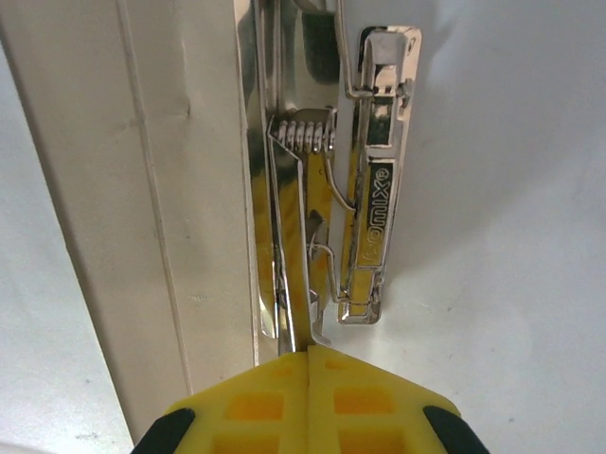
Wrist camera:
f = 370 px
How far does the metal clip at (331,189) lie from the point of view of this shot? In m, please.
about 0.077 m
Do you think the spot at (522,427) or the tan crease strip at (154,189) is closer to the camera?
the tan crease strip at (154,189)
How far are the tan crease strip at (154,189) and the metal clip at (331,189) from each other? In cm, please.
about 3.7 cm
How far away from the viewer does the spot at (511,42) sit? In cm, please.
about 6.8 cm
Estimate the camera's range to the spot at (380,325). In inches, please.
about 3.9 in
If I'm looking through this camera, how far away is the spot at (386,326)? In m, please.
about 0.100 m
